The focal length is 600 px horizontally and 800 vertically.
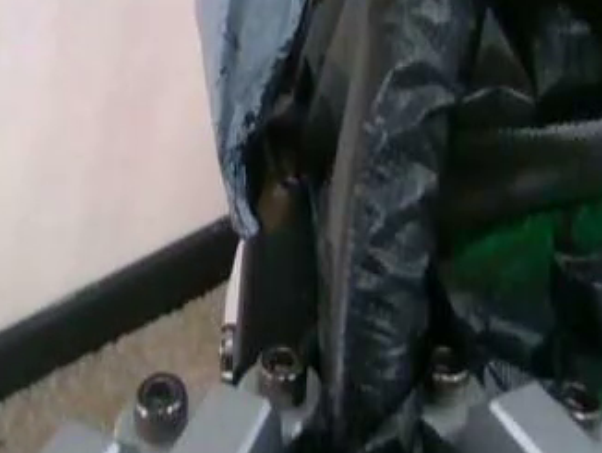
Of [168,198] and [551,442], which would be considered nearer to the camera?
[551,442]

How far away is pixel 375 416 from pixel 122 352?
441mm

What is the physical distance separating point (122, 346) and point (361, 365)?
444 mm

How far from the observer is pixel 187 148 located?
0.468 meters

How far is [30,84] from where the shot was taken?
381 millimetres

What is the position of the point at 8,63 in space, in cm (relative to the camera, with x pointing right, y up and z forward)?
(-18.5, 7.7, 36.8)

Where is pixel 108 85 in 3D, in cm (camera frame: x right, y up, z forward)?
(-13.4, 7.3, 40.9)

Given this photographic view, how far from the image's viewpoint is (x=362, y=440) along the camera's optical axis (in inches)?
3.75

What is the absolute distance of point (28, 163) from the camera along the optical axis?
40.5 cm

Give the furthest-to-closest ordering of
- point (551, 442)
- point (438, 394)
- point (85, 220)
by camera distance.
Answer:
point (85, 220) → point (438, 394) → point (551, 442)

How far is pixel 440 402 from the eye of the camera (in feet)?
0.324

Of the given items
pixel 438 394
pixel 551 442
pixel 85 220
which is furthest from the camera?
pixel 85 220

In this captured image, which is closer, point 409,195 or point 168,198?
point 409,195

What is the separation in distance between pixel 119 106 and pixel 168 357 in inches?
6.60

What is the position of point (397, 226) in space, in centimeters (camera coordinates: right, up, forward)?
(1.5, 0.0, 9.5)

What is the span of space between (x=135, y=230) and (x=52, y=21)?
0.485 feet

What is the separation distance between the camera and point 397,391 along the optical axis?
0.096m

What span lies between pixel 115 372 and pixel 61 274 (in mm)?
77

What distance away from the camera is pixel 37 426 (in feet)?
1.520

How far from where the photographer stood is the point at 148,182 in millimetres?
462

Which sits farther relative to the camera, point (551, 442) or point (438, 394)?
point (438, 394)

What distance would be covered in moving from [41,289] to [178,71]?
0.167m

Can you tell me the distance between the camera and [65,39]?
37.9cm
